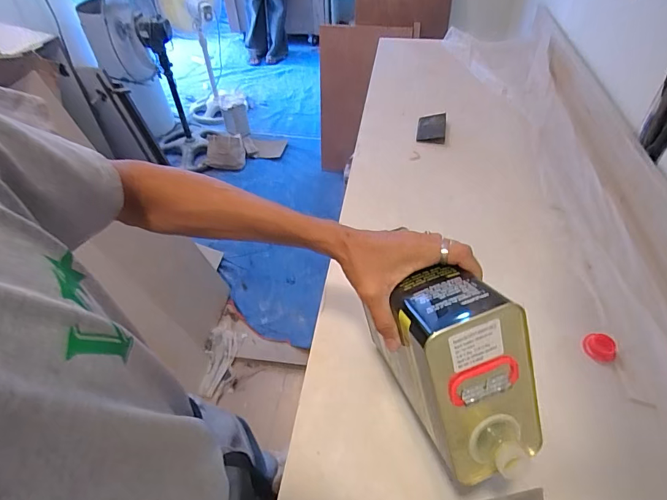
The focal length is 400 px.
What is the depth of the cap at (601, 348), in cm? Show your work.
Opposite edges: (582, 348), (617, 348)
Real size ≈ 5.0 cm
Size in the image = 617 - 582 = 35 px
Distance from the camera = focal length · real size / size in the image = 400 · 5.0 / 35 = 57.1 cm
